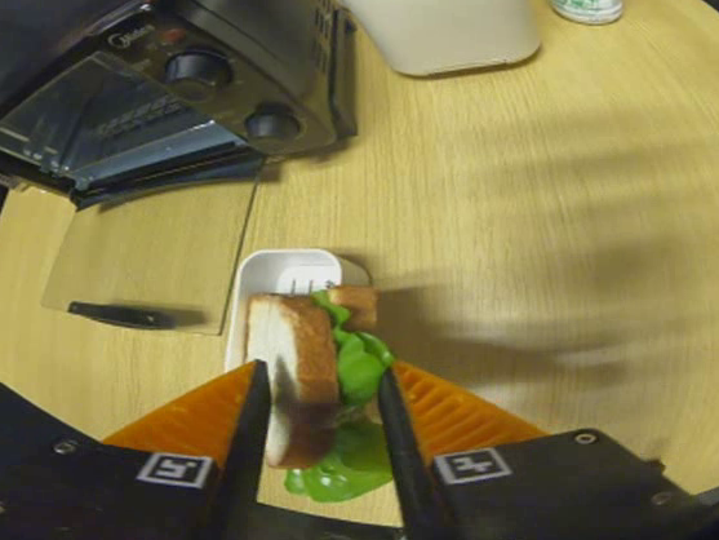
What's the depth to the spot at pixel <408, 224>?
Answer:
10.6 inches
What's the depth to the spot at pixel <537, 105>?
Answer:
9.7 inches
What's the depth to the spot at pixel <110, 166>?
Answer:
14.4 inches
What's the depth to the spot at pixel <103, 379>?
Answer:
13.9 inches
